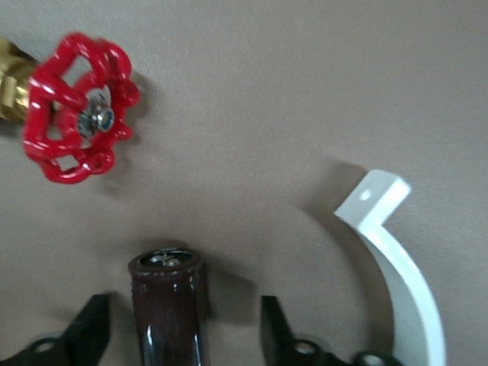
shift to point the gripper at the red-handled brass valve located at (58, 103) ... Left by 3.3 centimetres, up by 9.2 centimetres.
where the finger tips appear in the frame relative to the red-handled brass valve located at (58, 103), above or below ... Below.
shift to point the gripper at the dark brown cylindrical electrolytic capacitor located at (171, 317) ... Left by 0.2 centimetres, up by 1.8 centimetres.
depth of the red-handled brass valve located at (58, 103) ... 10.4 centimetres.
